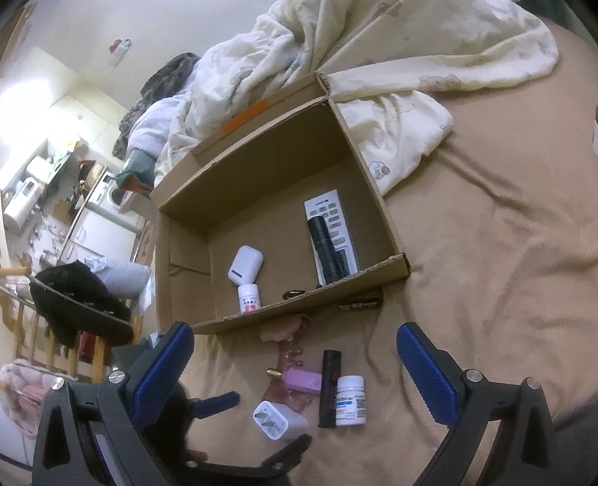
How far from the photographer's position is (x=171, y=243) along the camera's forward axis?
326 millimetres

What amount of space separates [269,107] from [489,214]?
38.2cm

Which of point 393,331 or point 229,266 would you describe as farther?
point 229,266

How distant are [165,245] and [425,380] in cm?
34.5

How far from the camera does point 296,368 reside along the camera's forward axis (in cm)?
22.8

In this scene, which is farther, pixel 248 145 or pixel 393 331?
pixel 248 145

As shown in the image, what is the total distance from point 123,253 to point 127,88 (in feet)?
5.964

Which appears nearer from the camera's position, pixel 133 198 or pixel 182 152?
pixel 182 152

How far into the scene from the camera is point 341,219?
271 mm

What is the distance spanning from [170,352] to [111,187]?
3.254 metres

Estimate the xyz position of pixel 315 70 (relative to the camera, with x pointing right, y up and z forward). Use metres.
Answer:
(0.033, 0.335, 0.389)

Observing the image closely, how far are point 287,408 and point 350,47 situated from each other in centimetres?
54.3

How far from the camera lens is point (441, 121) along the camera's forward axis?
24.5 cm

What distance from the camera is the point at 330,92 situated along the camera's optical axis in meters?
0.353

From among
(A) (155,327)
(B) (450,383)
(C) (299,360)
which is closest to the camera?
(B) (450,383)

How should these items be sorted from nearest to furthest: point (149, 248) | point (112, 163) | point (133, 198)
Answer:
point (133, 198) < point (149, 248) < point (112, 163)

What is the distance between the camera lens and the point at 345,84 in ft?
1.117

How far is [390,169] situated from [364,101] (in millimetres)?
143

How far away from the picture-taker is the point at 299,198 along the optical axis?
0.334 m

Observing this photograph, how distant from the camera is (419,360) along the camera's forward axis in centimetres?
8.0

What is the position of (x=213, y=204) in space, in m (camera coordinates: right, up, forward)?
(-0.128, 0.058, 0.349)

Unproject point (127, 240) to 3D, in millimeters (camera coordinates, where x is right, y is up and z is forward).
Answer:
(-2023, 54, 2385)

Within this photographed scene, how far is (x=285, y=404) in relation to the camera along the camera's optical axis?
22.7 centimetres
